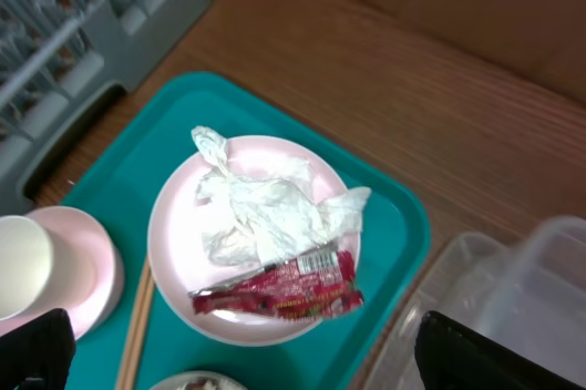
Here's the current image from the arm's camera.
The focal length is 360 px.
Dragging the cup to the left in the image: toward the centre or away from the centre?
away from the centre
Which way should the plate at (185, 272) be pushed to move it toward the middle of the photo, right or left?
right
Which direction, left or right, would the cup travel in this view if relocated to the gripper's other side?
right
